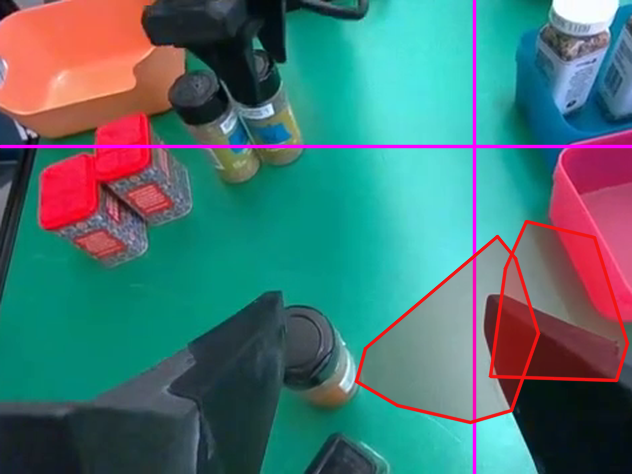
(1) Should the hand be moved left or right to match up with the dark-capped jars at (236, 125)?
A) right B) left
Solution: B
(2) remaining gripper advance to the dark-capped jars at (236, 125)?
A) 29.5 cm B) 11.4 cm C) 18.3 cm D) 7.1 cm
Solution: A
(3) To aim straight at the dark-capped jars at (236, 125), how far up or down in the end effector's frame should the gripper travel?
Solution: Up by 1.4 cm.
